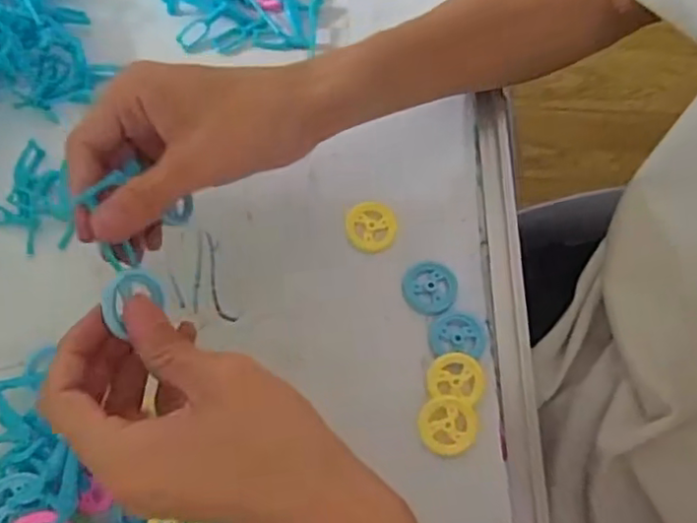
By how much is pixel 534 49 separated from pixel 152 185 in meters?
0.239

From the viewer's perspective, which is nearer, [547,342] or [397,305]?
[397,305]

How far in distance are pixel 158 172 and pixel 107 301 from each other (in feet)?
0.196

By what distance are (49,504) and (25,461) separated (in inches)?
1.14

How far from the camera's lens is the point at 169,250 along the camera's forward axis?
34.2cm

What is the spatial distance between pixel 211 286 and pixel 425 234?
130 mm

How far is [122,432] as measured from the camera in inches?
8.45

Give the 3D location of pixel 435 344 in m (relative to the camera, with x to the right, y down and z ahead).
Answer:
(0.047, 0.045, 0.339)

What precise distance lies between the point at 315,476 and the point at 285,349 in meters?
0.141

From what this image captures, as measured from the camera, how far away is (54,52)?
38.3cm

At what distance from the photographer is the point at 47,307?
0.344 m

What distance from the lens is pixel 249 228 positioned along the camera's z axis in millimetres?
358

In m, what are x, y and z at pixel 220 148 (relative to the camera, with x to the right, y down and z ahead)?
(-0.057, -0.050, 0.273)

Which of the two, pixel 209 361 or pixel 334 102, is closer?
pixel 209 361

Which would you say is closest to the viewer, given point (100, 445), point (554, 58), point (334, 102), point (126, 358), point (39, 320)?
point (100, 445)

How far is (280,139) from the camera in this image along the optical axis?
28.8 cm

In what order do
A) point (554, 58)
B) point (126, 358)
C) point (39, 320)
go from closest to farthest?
point (126, 358) → point (39, 320) → point (554, 58)

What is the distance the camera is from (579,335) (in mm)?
404

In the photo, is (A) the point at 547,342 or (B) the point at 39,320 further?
(A) the point at 547,342

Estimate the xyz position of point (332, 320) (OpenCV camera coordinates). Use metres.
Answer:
(-0.010, 0.035, 0.360)

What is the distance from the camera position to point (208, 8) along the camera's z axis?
0.404 m

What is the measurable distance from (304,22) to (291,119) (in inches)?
6.11

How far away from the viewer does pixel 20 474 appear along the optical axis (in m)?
0.277
